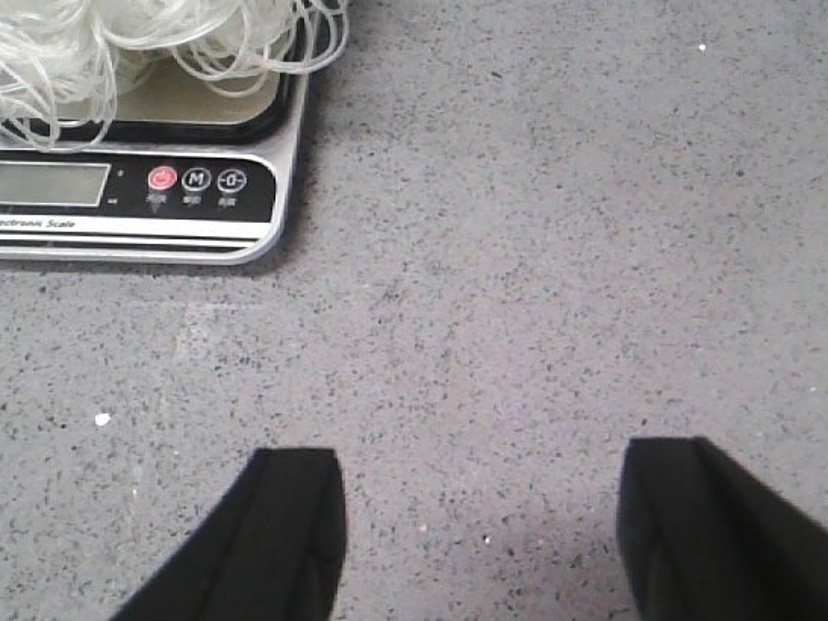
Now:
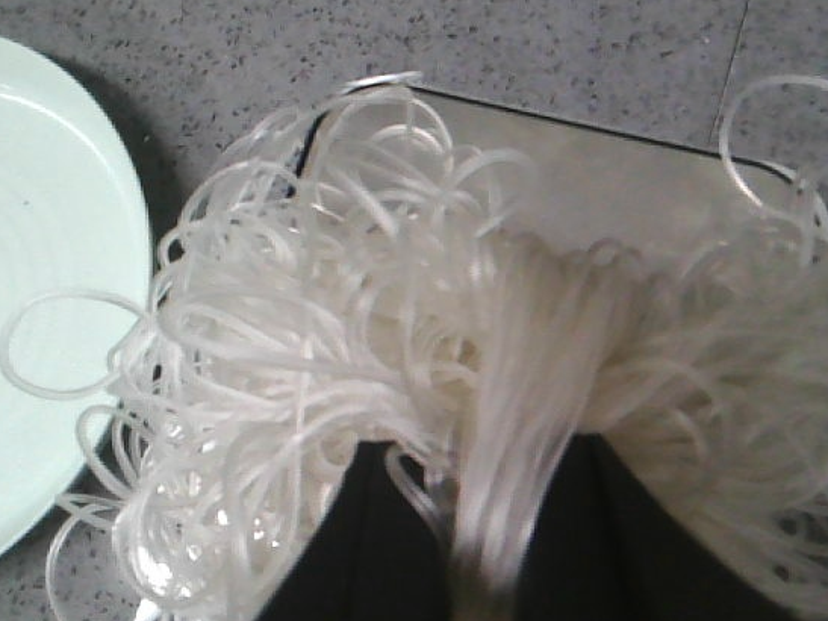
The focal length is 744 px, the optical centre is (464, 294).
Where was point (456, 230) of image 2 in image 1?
out of view
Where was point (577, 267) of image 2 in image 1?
out of view
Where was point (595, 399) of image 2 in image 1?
out of view
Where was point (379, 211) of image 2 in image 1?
out of view
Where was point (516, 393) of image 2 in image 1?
out of view
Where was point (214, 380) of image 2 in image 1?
out of view
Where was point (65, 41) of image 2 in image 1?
out of view
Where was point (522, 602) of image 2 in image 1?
on the gripper
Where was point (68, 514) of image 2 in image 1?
out of view
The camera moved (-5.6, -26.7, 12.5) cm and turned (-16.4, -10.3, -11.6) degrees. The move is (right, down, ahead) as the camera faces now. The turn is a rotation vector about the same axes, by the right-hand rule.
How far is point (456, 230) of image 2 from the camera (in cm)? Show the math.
In image 1: out of view, so can't triangulate
Depth ≈ 13.7 cm
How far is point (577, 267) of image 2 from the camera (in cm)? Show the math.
In image 1: out of view, so can't triangulate
Depth ≈ 12.7 cm
